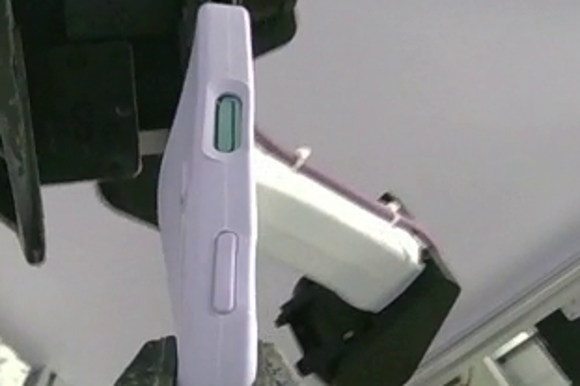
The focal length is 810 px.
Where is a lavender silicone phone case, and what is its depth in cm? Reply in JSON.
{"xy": [207, 163], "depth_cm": 14.1}
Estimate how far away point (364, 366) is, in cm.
55.8
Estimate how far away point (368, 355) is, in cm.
55.1
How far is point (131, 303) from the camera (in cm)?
95.1
